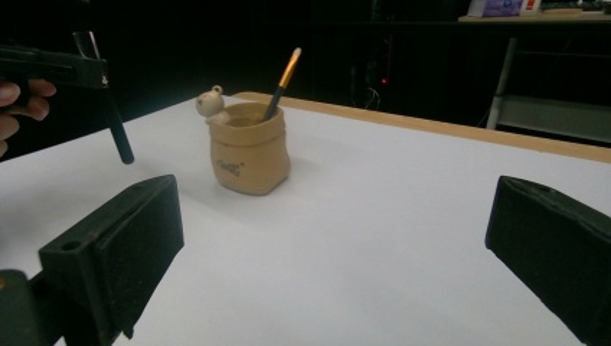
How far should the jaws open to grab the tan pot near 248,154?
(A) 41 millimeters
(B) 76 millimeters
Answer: (B) 76 millimeters
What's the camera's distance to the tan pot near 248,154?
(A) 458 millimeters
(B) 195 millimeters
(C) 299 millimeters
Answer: (C) 299 millimeters
